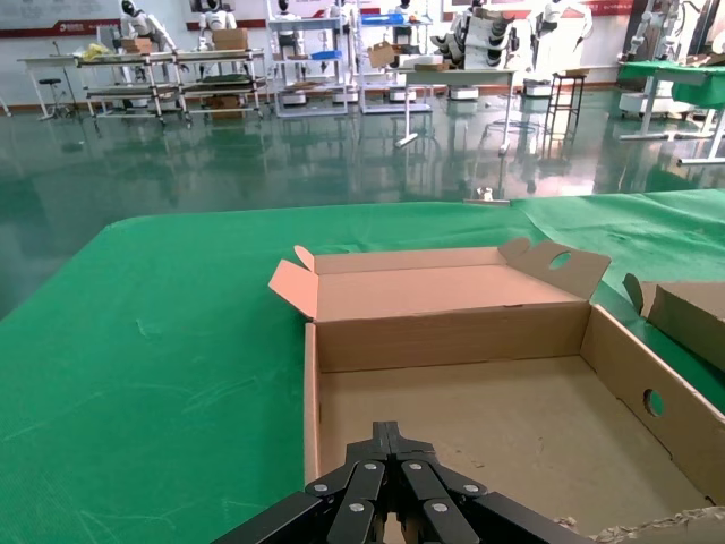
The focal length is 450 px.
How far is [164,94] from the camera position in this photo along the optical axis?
485.4 cm

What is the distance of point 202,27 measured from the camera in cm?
467.3

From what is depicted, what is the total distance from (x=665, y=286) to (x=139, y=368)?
1.624ft

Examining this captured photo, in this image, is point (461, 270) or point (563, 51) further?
point (563, 51)

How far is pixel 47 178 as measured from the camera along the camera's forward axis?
3.40 m

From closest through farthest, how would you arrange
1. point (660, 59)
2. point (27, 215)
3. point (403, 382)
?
point (403, 382)
point (27, 215)
point (660, 59)

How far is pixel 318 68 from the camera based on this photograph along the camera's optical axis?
4932mm

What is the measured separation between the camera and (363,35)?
455.2 centimetres

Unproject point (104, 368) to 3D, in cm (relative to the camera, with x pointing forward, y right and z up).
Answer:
(39.9, -23.1, -9.0)

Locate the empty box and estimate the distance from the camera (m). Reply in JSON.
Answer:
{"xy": [499, 409], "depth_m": 0.342}

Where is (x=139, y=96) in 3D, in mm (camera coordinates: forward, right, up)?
(4811, -2397, 1887)

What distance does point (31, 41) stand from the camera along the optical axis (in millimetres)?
4855

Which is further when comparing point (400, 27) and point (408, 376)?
point (400, 27)

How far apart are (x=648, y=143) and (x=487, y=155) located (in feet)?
4.81

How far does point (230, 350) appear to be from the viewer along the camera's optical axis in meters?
0.42

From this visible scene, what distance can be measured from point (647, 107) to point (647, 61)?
389mm

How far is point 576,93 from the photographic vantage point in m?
4.80

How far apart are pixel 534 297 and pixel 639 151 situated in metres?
3.88
